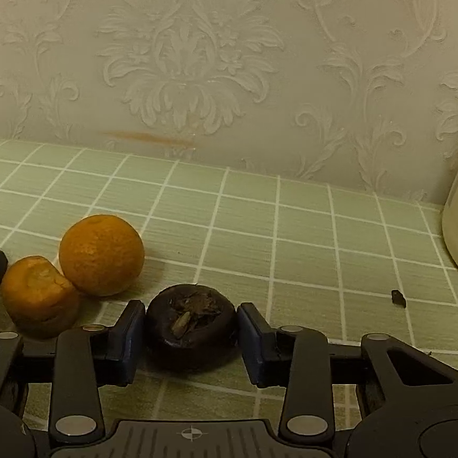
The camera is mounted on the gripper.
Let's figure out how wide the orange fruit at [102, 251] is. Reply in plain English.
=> The width across the orange fruit at [102, 251] works out to 0.039 m.
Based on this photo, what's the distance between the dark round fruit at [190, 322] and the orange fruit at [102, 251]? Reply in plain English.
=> The dark round fruit at [190, 322] and the orange fruit at [102, 251] are 0.057 m apart.
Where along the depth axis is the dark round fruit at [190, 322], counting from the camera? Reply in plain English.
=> From the lens, the dark round fruit at [190, 322] is about 0.132 m away.
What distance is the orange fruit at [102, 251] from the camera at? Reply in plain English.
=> The distance between the lens and the orange fruit at [102, 251] is 0.169 m.
